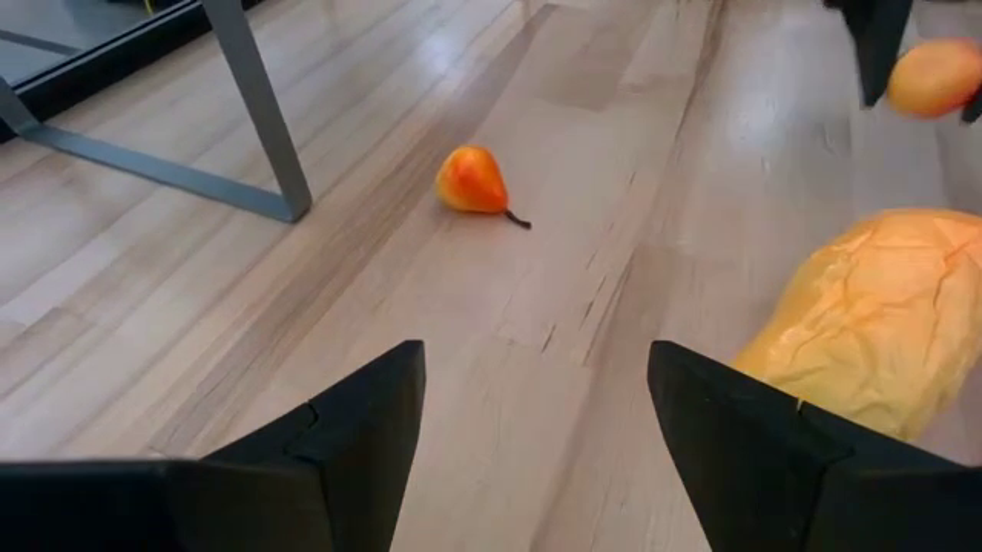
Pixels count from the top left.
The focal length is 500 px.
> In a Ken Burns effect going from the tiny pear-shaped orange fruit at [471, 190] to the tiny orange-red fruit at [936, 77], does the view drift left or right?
Right.
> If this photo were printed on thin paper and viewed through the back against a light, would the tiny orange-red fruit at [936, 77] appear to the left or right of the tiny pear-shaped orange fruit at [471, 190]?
Left.
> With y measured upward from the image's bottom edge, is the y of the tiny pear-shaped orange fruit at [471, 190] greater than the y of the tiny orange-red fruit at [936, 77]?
No.
